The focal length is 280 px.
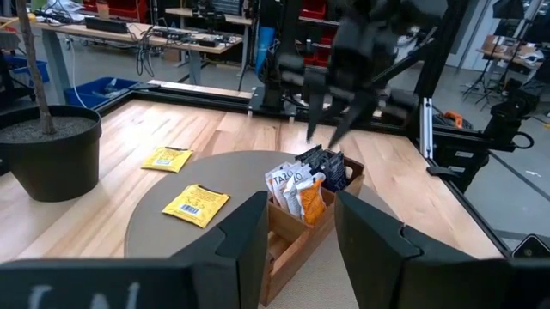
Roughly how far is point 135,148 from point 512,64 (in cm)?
509.6

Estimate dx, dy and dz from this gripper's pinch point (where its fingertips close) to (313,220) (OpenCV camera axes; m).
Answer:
(0.032, 0.055, 0.219)

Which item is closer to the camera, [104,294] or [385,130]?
[104,294]

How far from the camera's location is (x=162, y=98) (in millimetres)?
724

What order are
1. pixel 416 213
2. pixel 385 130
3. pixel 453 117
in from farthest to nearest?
1. pixel 453 117
2. pixel 385 130
3. pixel 416 213

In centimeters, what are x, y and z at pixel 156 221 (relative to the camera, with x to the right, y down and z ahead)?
(-15.6, 8.3, 36.0)

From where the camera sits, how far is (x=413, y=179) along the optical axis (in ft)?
1.769

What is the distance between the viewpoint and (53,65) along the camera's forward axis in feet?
7.789

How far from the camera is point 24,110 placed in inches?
15.03

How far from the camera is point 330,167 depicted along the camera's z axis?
390 mm

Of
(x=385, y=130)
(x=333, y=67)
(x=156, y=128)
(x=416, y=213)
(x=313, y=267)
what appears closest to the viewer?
(x=313, y=267)

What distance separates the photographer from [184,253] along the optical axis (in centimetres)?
6.1

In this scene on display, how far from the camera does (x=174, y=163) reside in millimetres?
478

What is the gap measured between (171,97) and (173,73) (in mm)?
3062

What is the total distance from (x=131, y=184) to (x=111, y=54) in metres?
4.198

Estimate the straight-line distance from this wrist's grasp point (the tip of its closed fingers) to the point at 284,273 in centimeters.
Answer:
20.2

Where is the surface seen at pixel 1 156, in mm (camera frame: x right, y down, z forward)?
(-317, -1, 317)

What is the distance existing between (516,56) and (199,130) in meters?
4.901

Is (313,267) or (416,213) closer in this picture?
(313,267)

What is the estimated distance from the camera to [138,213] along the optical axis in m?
0.369

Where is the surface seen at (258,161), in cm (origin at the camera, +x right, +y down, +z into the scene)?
(-3.6, 0.9, 52.3)

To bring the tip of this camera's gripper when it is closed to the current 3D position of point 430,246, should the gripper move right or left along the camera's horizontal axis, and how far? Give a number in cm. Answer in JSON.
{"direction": "right", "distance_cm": 2.5}

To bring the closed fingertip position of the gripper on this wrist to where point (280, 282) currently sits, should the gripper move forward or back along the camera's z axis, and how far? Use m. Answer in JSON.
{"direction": "forward", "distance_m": 0.176}

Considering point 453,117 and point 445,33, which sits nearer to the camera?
point 445,33

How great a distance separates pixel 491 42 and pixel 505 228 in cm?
368.8

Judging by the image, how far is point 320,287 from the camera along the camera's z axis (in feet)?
1.001

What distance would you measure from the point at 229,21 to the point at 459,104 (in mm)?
3086
